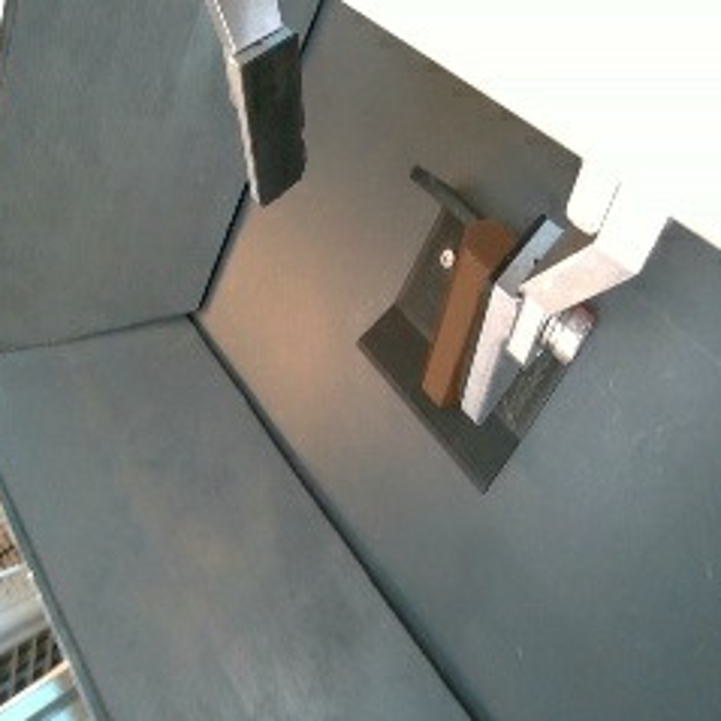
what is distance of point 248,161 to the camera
6.0 inches.
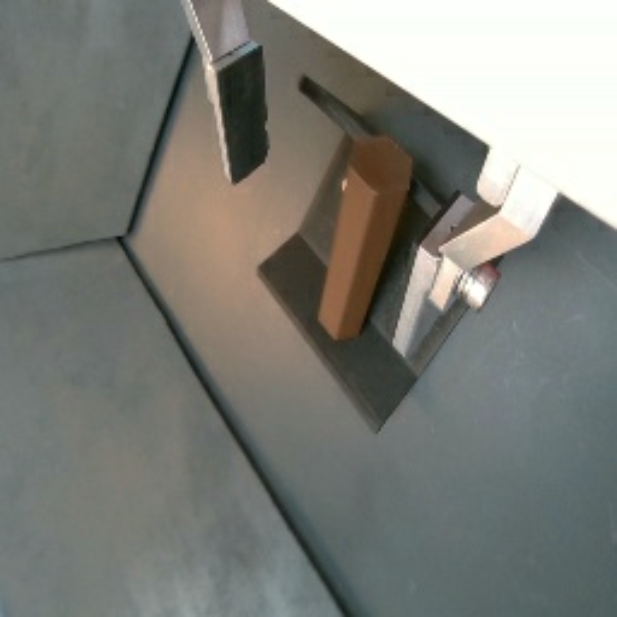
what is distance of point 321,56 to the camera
10.8 inches.
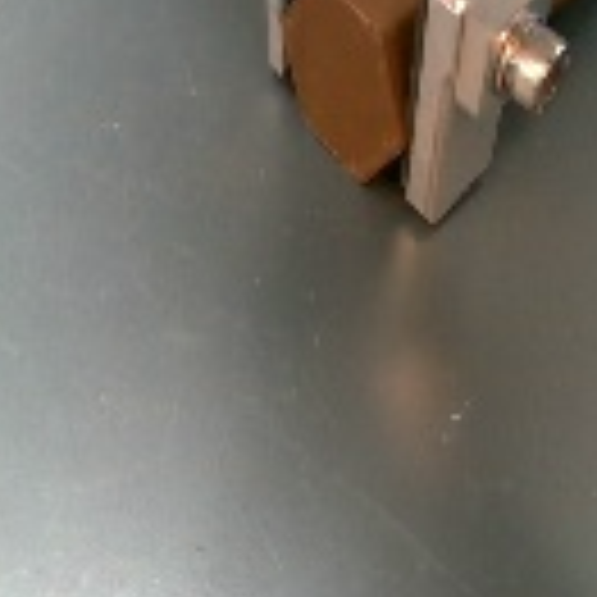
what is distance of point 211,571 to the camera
4.3 inches.
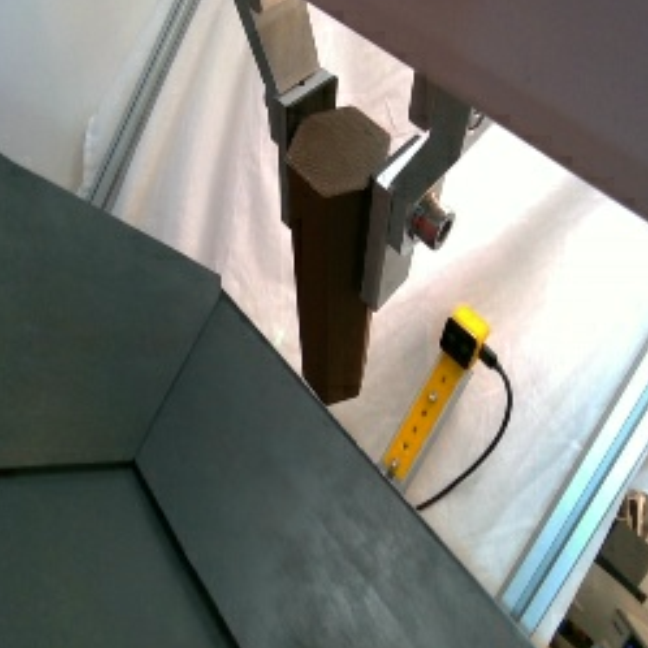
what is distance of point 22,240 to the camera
14.3 inches.
